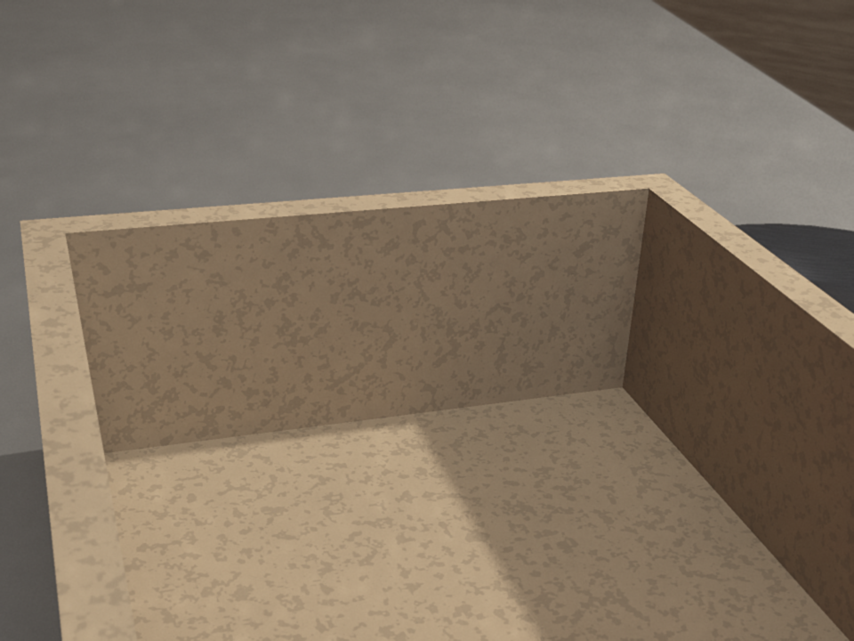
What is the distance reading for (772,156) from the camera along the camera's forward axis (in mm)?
663

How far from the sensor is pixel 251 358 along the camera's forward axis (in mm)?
381

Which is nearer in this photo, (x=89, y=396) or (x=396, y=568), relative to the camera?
(x=89, y=396)

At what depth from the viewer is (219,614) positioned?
1.044 ft

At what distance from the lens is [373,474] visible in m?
0.377

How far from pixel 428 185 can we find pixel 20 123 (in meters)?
0.219

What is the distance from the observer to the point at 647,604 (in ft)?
1.081

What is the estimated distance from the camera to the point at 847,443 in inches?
12.33

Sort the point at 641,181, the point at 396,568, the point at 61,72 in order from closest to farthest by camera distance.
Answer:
the point at 396,568 → the point at 641,181 → the point at 61,72

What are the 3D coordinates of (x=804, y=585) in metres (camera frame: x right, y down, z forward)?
(0.100, 0.070, 0.337)

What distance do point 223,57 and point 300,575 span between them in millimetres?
511

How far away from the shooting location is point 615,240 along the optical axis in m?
0.403

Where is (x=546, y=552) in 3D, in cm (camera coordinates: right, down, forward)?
(3.3, 6.3, 34.7)

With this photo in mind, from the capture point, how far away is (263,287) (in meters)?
0.372

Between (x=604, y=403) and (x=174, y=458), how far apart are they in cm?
14.1

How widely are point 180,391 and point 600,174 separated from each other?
309mm

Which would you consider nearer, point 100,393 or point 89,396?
point 89,396

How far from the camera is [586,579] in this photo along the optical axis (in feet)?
1.108

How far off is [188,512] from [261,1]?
2.072 feet

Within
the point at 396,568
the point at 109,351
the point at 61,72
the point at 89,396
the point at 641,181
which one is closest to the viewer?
the point at 89,396

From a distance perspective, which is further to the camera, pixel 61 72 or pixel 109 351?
pixel 61 72

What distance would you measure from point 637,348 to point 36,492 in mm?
193

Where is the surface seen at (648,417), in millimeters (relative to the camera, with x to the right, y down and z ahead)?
(72, 32, 414)
